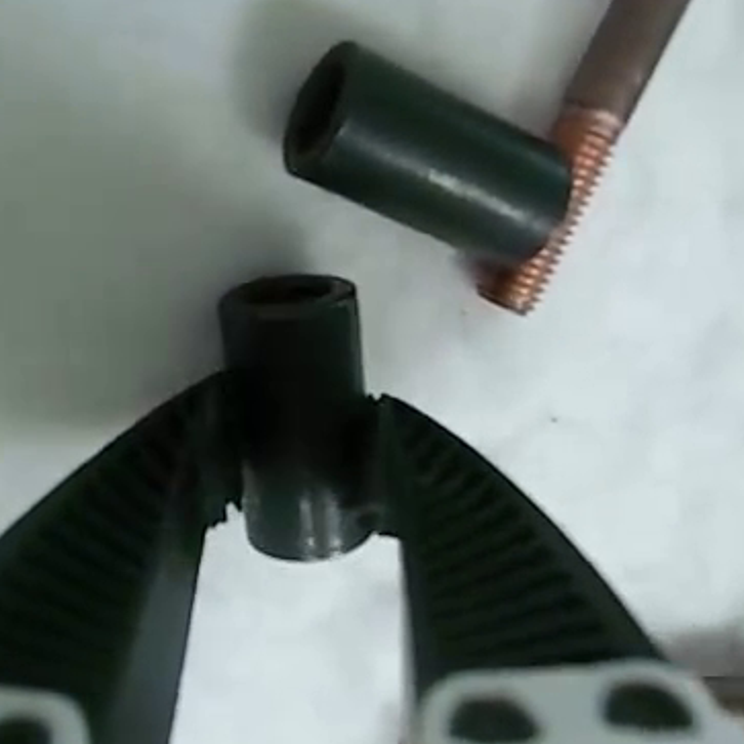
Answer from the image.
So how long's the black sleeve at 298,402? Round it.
around 4 centimetres
